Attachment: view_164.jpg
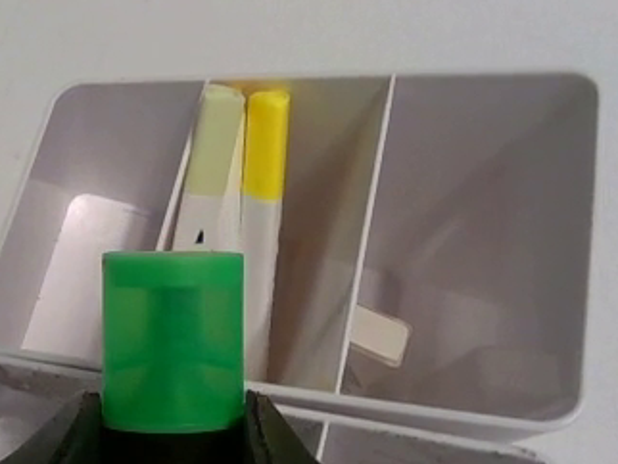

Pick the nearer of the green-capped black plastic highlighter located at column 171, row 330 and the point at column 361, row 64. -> green-capped black plastic highlighter located at column 171, row 330
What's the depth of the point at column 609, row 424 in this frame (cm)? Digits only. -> 31
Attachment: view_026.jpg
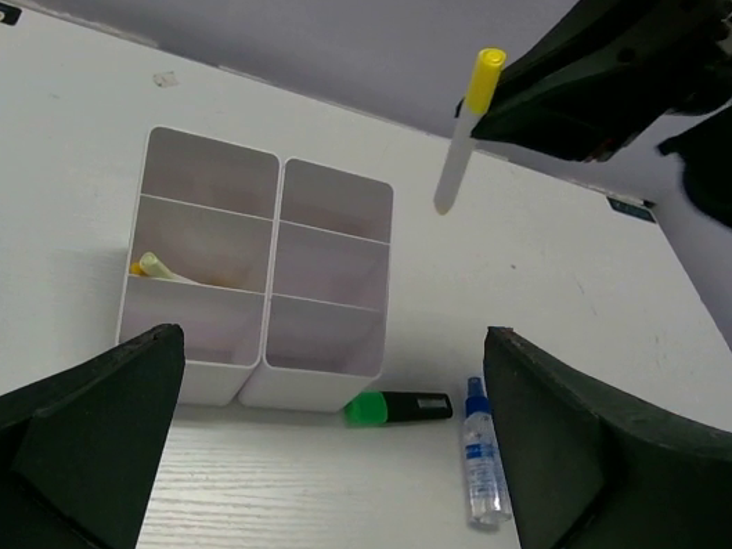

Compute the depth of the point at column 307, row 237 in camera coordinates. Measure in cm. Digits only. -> 41
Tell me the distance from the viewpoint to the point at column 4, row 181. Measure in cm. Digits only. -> 44
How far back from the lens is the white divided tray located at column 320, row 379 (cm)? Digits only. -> 40
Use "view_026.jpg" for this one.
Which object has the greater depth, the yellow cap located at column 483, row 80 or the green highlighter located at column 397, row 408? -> green highlighter
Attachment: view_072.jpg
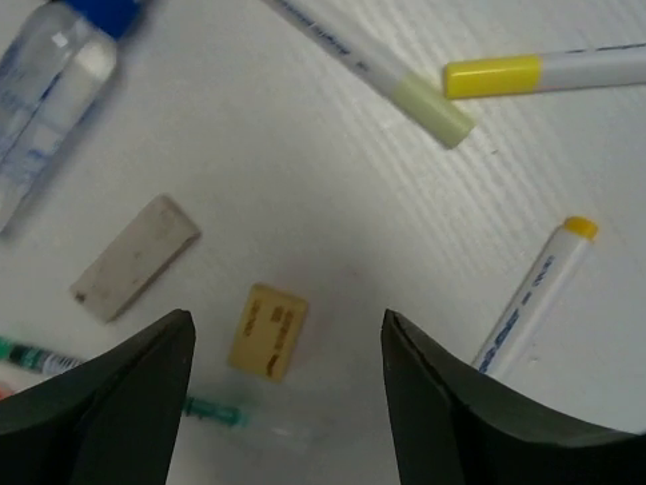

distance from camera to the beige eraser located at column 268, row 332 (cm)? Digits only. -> 20
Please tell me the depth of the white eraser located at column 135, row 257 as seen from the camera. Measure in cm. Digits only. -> 20
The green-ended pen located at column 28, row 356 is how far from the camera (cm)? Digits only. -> 21
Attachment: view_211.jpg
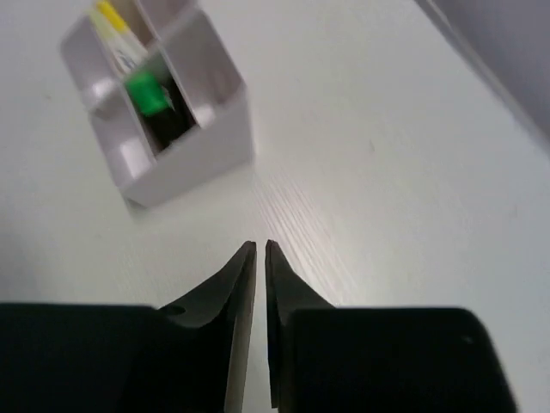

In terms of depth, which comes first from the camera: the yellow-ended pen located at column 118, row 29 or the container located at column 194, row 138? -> container
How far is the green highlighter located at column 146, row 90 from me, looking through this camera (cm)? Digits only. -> 32
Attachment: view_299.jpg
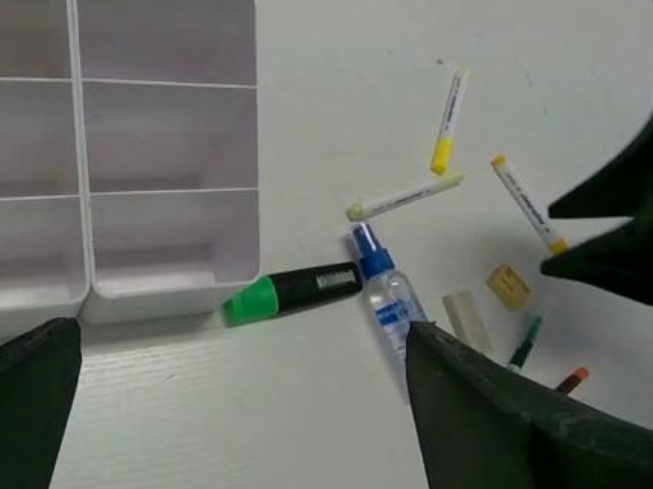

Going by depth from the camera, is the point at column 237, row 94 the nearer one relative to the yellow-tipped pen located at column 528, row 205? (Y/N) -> Y.
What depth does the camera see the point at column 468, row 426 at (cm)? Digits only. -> 10
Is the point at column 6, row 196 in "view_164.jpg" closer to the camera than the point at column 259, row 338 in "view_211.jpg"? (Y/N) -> N.
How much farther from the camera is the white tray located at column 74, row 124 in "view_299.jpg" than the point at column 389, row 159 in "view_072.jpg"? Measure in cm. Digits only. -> 8
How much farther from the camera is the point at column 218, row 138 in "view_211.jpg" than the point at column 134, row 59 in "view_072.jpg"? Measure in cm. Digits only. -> 10
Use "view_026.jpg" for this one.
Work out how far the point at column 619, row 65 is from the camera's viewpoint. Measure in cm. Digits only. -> 26
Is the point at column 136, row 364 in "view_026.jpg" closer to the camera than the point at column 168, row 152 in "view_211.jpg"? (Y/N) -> Y.
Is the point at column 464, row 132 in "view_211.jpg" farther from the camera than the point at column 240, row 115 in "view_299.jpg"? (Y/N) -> Y.
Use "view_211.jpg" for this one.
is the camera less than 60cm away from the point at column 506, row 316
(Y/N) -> Y.
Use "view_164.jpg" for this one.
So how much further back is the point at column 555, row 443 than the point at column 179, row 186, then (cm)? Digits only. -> 9
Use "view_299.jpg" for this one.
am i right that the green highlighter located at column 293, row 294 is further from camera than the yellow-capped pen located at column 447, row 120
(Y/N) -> N.
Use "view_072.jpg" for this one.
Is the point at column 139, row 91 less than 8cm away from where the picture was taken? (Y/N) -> N.
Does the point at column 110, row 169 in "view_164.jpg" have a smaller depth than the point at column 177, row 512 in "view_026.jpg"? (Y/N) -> Y.
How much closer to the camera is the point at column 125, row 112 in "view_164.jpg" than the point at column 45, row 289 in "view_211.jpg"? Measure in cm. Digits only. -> 11
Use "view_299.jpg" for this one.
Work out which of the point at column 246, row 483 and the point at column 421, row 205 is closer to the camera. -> point at column 246, row 483
